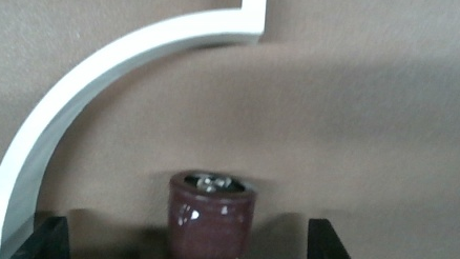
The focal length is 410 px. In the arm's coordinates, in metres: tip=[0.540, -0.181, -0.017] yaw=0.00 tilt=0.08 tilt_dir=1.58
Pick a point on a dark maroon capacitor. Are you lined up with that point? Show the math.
Dark maroon capacitor: pixel (208, 222)
Spot straight below the gripper: (187, 240)
Offset right in the picture: about 0.009 m
Offset up in the picture: about 0.019 m
Picture right, in the arm's axes = (cos(yaw), sin(yaw)) = (cos(0.00), sin(0.00)) = (1.000, 0.000)
Picture up, in the arm's axes = (-sin(yaw), cos(yaw)) = (0.000, 1.000)
Move = offset right * picture right + offset up * picture up = 0.009 * (1.000, 0.000) + 0.019 * (0.000, 1.000) = (0.009, 0.019) m
Target = tip + move = (0.540, -0.181) + (0.009, 0.019) = (0.549, -0.162) m
Distance to move = sqrt(0.009^2 + 0.019^2) = 0.021 m
Lined up (within 0.02 m)? 0.021 >= 0.02, so no
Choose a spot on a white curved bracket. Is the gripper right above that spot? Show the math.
White curved bracket: pixel (100, 77)
Spot straight below the gripper: (187, 240)
Offset right in the picture: about -0.025 m
Offset up in the picture: about 0.065 m
Picture right, in the arm's axes = (cos(yaw), sin(yaw)) = (cos(0.00), sin(0.00)) = (1.000, 0.000)
Picture up, in the arm's axes = (-sin(yaw), cos(yaw)) = (0.000, 1.000)
Move = offset right * picture right + offset up * picture up = -0.025 * (1.000, 0.000) + 0.065 * (0.000, 1.000) = (-0.025, 0.065) m
Target = tip + move = (0.540, -0.181) + (-0.025, 0.065) = (0.515, -0.116) m
Distance to move = sqrt((-0.025)^2 + 0.065^2) = 0.070 m
Lined up (within 0.02 m)? 0.070 >= 0.02, so no
